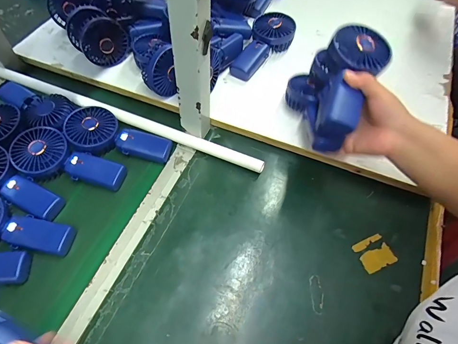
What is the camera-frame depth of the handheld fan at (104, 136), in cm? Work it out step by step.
Edges: (63, 124), (172, 147)
True span across the line of sight ≈ 19.5 cm
Span in the image = sqrt((172 - 63)^2 + (147 - 124)^2) = 111 px
Focal length ≈ 310 px
Depth = focal length * true span / span in the image = 310 * 19.5 / 111 = 54.5 cm
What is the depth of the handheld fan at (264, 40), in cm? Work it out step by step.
Edges: (282, 13), (245, 81)
True span across the line of sight ≈ 16.0 cm
Span in the image = sqrt((282 - 245)^2 + (81 - 13)^2) = 77 px
Depth = focal length * true span / span in the image = 310 * 16.0 / 77 = 64.4 cm
